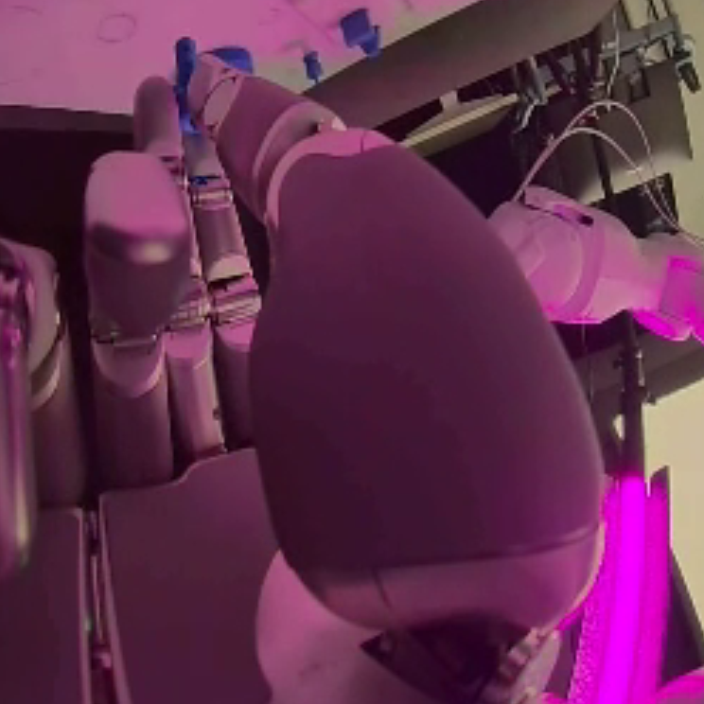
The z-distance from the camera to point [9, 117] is 16 cm.
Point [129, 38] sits 15 cm from the camera.
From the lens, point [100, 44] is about 14 cm away.
